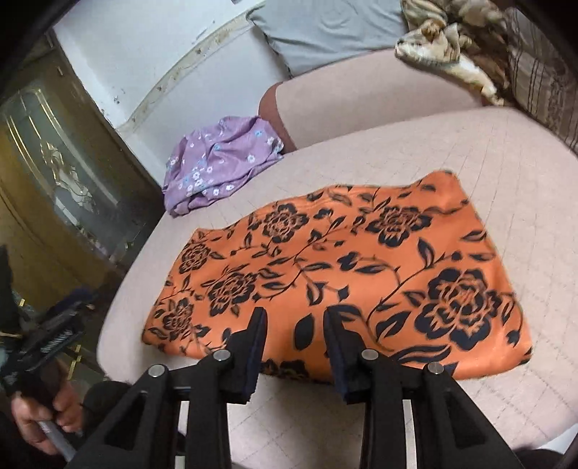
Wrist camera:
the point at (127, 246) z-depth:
37.3 in.
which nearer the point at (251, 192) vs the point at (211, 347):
The point at (211, 347).
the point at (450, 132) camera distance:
13.0 in.
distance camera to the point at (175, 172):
32.8 in.
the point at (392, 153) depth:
14.4 in.
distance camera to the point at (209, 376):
2.5 in.
